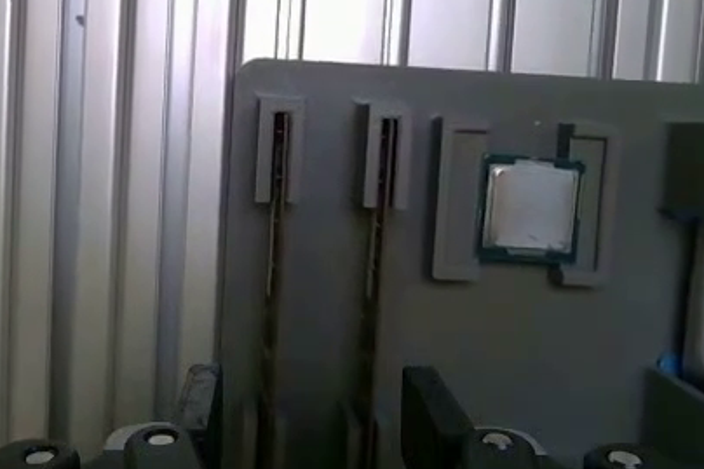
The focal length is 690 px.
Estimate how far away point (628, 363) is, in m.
0.256
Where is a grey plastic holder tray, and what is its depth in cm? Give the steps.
Pixel: (544, 351)
Edges: (222, 304), (679, 329)
Size in the image = sqrt((679 - 222)^2 + (329 - 304)^2) = 458 px
Actual size ≈ 17.2 cm
Depth = focal length * actual size / size in the image = 690 * 17.2 / 458 = 25.9 cm
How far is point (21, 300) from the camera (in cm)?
25.5
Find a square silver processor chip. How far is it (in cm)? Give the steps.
Pixel: (532, 194)
Edges: (527, 254), (533, 159)
Size in the image = sqrt((533 - 527)^2 + (254 - 159)^2) = 95 px
Actual size ≈ 3.4 cm
Depth = focal length * actual size / size in the image = 690 * 3.4 / 95 = 24.7 cm
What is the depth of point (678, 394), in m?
0.239
